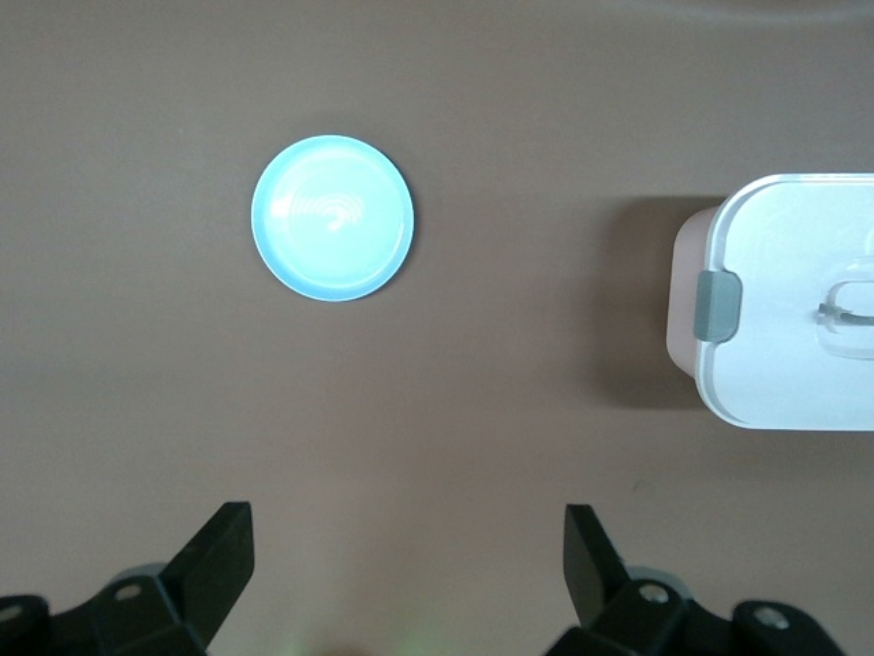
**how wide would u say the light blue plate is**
The light blue plate: about 7.2 in.

